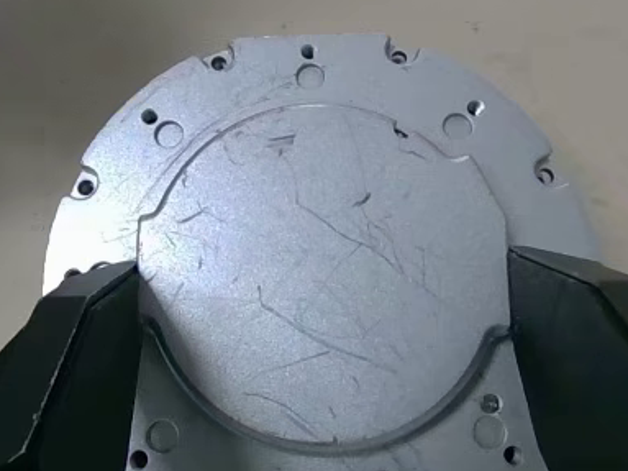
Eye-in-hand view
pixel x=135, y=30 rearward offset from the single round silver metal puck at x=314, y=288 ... 3.9 centimeters
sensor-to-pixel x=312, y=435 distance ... 9.4 centimeters
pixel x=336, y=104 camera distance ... 10.4 centimeters
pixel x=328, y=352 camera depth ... 9.5 centimeters
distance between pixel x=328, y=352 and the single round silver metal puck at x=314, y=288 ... 0.9 centimeters
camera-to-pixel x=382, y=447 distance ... 9.5 centimeters
